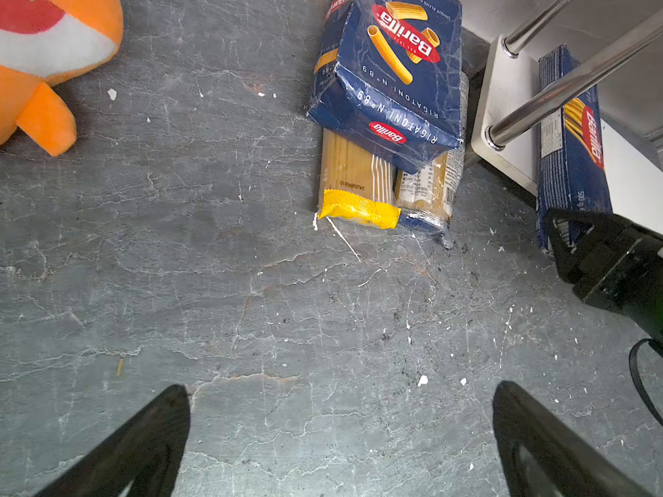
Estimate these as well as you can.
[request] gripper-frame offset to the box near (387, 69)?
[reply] 45 mm to the right, 81 mm up, 254 mm forward
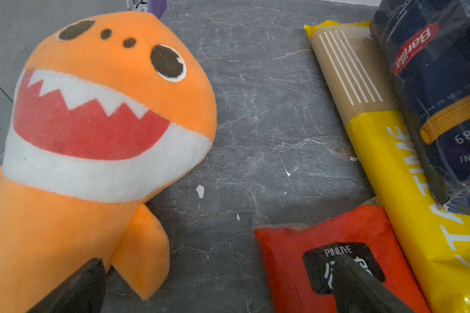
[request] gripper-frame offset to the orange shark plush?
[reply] 49 mm to the left, 47 mm up, 43 mm forward
